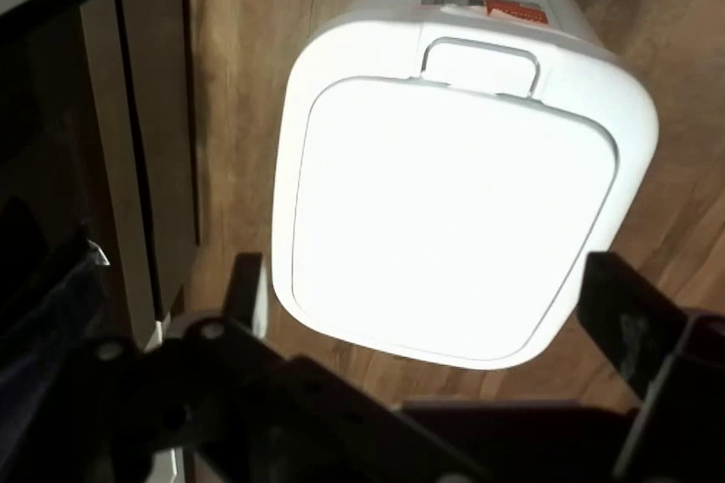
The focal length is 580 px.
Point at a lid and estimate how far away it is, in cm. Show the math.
Pixel: (456, 179)
Opposite edges: (297, 195), (581, 248)
Apparent size = √((581 − 297)² + (248 − 195)²) = 289 px
True size ≈ 26.6 cm
Distance from the camera = focal length × true size / apparent size = 580 × 26.6 / 289 = 53.4 cm
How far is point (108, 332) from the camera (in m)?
1.018
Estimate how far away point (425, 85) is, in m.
0.467
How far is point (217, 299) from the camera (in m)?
1.577
